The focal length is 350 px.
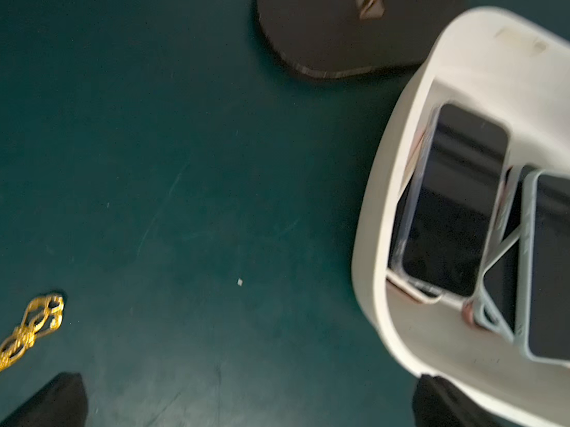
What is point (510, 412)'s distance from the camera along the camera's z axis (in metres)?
0.26

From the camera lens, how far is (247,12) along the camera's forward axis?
1.009 feet

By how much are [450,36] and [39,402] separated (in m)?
0.32

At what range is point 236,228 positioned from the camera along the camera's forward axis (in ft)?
0.95

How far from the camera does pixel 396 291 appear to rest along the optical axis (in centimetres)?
32.8

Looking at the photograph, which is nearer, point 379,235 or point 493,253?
point 379,235

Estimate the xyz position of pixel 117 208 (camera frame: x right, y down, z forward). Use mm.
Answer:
(-134, -4, 263)

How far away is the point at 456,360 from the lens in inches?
13.47

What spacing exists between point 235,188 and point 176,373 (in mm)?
146

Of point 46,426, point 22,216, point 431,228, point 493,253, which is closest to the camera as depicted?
point 46,426

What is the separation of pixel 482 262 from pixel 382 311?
0.12 meters

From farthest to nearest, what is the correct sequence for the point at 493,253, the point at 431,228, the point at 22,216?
1. the point at 493,253
2. the point at 431,228
3. the point at 22,216

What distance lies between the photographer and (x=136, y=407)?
259 mm

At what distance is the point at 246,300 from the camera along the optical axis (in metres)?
0.29

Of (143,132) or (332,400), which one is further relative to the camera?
(332,400)

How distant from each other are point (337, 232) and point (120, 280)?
186mm

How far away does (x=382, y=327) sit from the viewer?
0.24m

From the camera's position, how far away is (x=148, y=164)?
0.891 feet

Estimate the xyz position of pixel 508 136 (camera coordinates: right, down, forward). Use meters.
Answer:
(0.199, -0.066, 0.332)

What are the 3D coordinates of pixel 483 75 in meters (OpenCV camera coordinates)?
(0.186, -0.123, 0.346)

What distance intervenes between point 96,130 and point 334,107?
0.683ft

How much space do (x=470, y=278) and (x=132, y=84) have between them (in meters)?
0.32
